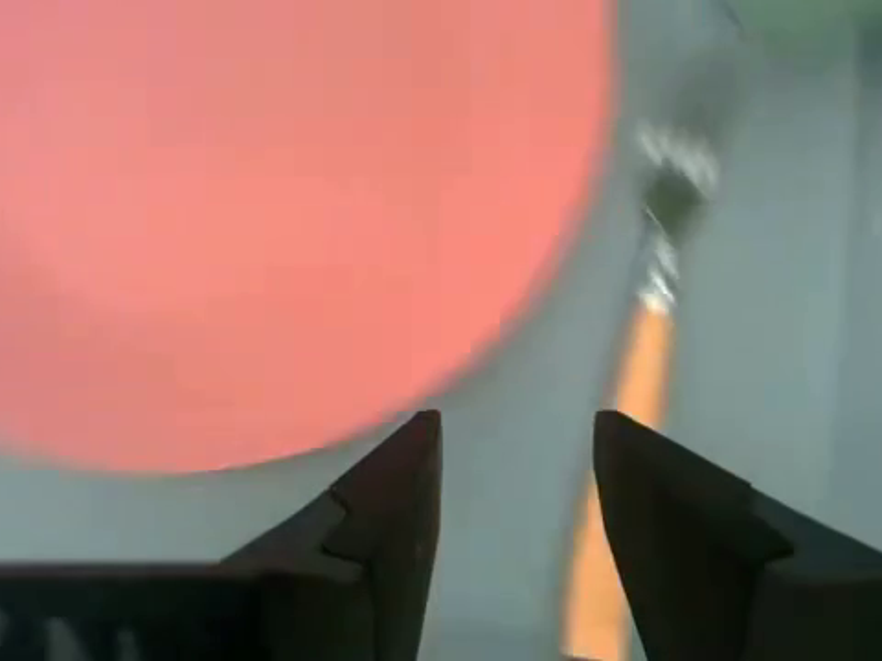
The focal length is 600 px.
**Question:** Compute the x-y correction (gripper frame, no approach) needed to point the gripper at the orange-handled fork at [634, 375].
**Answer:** 1.6 inches to the right and 0.9 inches down

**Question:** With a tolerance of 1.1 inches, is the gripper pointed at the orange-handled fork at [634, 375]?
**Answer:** No

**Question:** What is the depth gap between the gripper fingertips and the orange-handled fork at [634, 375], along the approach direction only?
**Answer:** 2.9 inches

